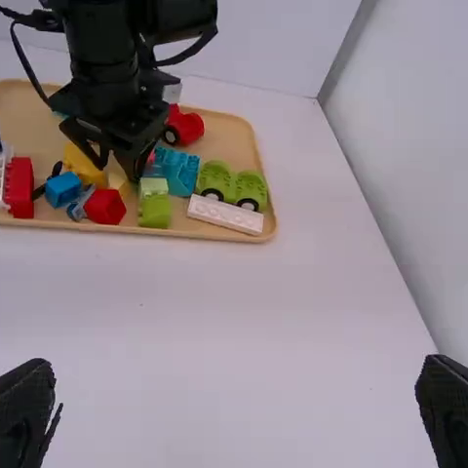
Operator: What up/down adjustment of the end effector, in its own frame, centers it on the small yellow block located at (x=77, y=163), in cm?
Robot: down: 4.2
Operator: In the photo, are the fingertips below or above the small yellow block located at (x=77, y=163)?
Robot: below
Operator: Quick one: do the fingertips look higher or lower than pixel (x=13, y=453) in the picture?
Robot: higher
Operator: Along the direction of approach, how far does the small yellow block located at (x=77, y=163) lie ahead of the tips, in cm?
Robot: 36.5
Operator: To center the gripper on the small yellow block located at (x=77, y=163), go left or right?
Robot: left
